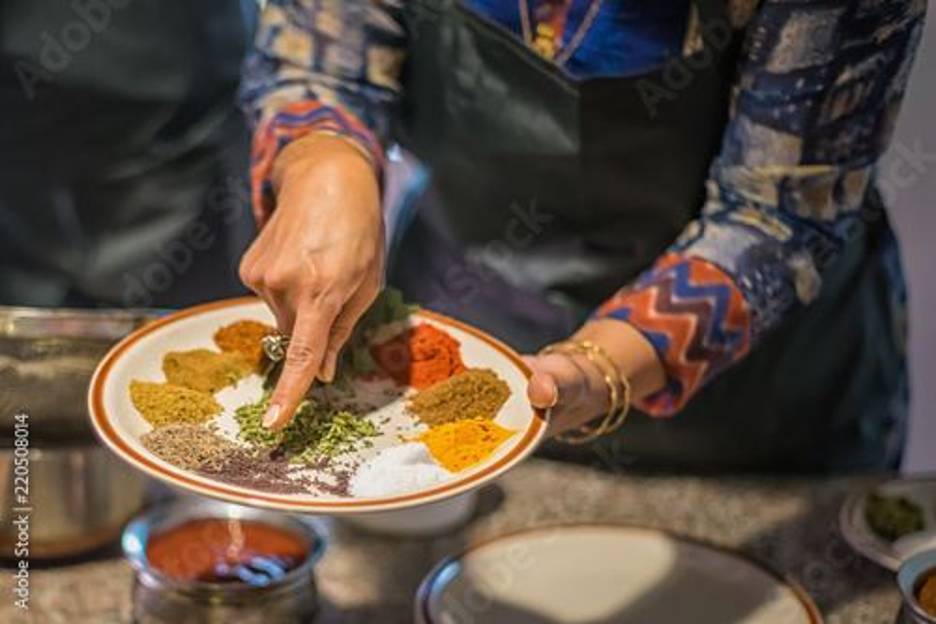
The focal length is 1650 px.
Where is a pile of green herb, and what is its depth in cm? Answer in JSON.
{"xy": [306, 430], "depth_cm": 91.5}
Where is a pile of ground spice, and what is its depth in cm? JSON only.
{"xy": [277, 475], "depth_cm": 86.5}
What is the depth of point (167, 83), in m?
1.297
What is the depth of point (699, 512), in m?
1.163
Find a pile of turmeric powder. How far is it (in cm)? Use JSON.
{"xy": [465, 443], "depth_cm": 89.4}
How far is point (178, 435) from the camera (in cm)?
87.5
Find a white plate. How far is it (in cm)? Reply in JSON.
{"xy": [384, 418], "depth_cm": 94.4}
